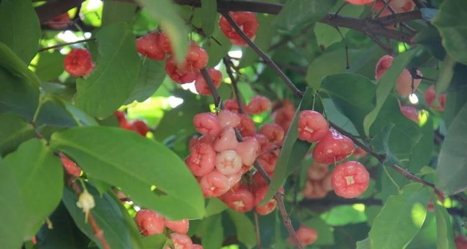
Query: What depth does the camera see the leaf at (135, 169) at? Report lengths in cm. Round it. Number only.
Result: 104
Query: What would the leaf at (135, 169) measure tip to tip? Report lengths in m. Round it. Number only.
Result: 0.15
